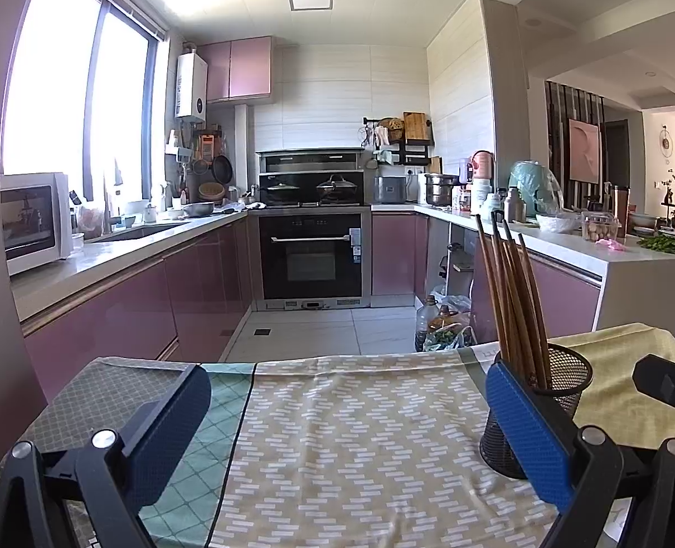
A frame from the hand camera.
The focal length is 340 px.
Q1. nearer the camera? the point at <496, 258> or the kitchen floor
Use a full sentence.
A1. Of the kitchen floor and the point at <496, 258>, the one nearer the lens is the point at <496, 258>.

